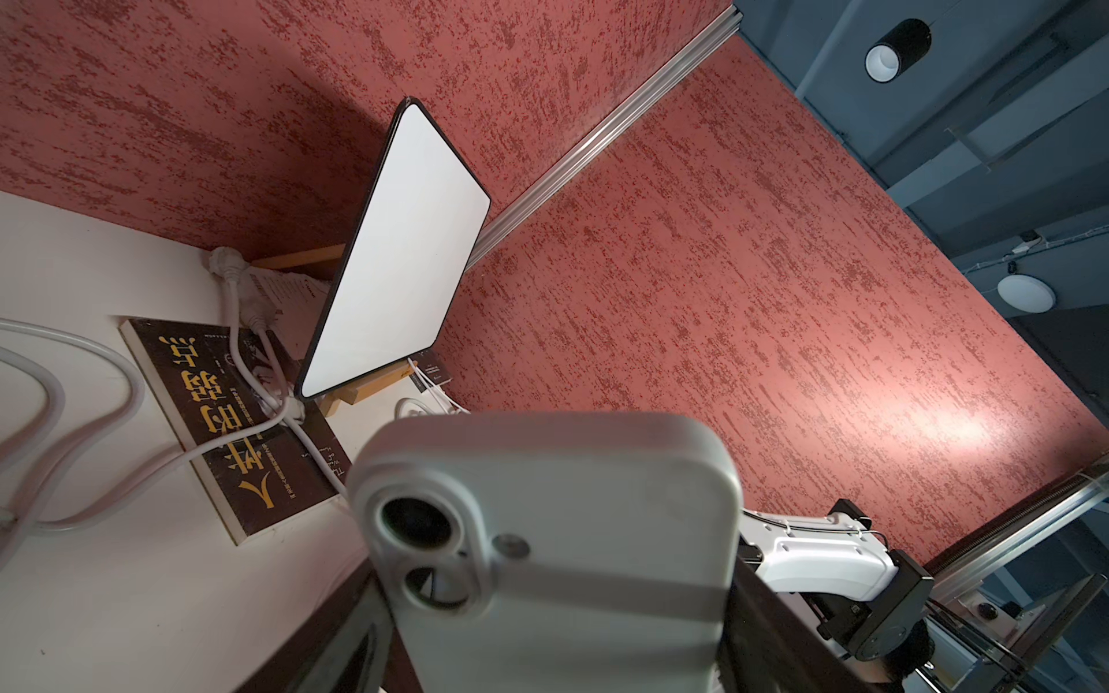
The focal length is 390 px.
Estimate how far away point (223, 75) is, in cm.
35.5
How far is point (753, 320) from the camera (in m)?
0.789
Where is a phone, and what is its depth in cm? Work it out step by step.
Position in the image: (491, 532)
Edge pixels: (369, 552), (735, 552)
Size in the image = 735 - 369 = 366 px
True size: about 6.6 cm
Distance = focal length * true size / size in the image = 390 * 6.6 / 366 = 7.0 cm
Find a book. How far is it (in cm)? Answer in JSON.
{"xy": [263, 480], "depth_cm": 34.8}
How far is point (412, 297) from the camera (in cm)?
55.2
